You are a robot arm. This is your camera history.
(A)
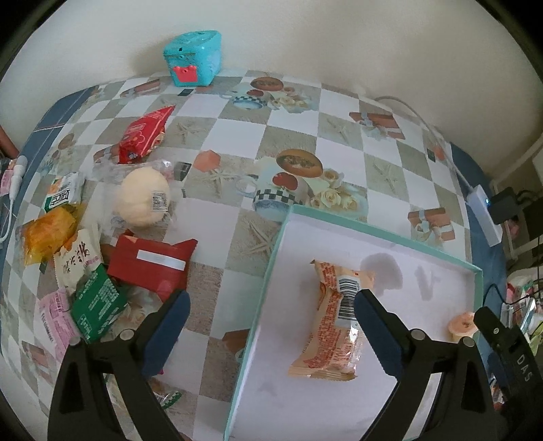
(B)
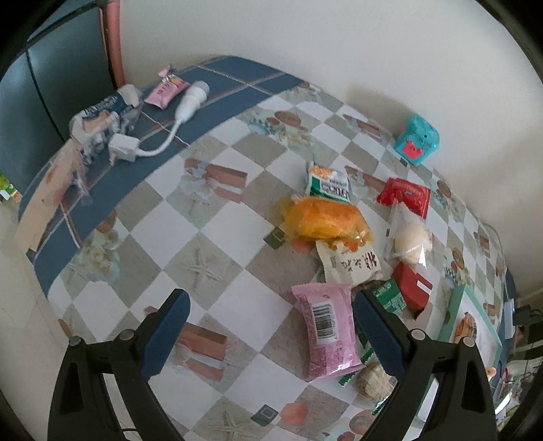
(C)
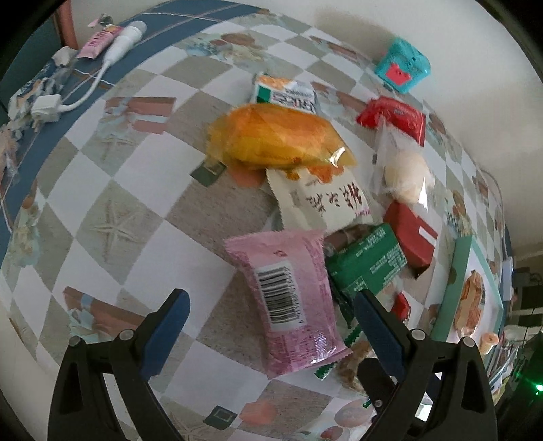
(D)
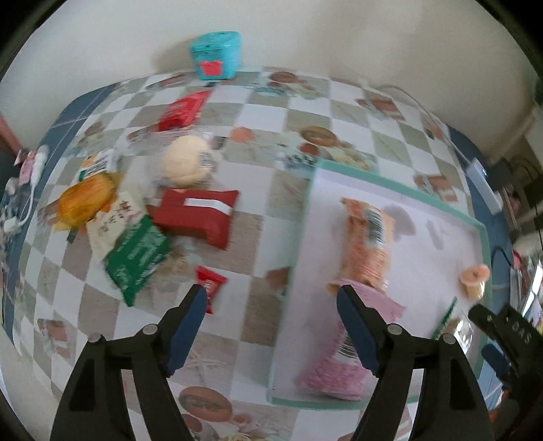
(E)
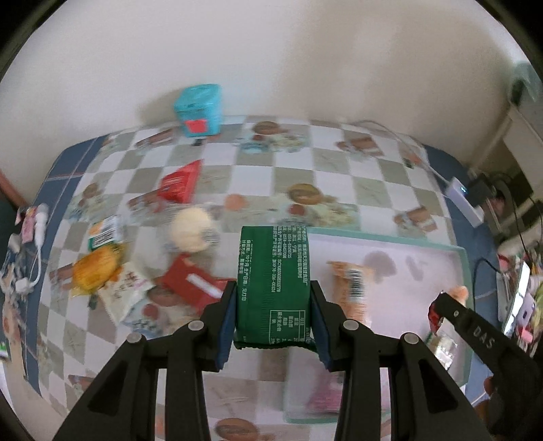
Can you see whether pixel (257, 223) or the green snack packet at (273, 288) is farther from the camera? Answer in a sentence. Comparing pixel (257, 223) with the green snack packet at (273, 288), the object at greater depth is pixel (257, 223).
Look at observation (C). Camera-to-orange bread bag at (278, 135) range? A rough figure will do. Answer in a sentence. From the look of it, the orange bread bag at (278, 135) is 13 centimeters from the camera.
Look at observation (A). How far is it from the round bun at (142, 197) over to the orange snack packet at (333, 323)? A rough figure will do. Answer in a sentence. The real-world distance between the round bun at (142, 197) and the orange snack packet at (333, 323) is approximately 19 centimeters.
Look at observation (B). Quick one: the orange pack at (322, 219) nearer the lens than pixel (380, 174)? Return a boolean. True
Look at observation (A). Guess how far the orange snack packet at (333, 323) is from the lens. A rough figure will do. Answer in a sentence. The camera sees the orange snack packet at (333, 323) at a depth of 14 centimeters.
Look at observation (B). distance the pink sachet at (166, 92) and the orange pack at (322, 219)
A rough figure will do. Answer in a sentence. From the pink sachet at (166, 92) to the orange pack at (322, 219) it is 37 centimeters.
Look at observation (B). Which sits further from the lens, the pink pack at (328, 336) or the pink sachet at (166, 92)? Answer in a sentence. From the camera's viewpoint, the farther of the pink sachet at (166, 92) and the pink pack at (328, 336) is the pink sachet.
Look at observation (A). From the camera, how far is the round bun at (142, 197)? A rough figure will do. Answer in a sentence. The photo places the round bun at (142, 197) at a depth of 16 centimeters.
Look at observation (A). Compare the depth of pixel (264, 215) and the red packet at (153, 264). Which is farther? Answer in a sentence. Looking at pixel (264, 215) and the red packet at (153, 264), the one further back is pixel (264, 215).
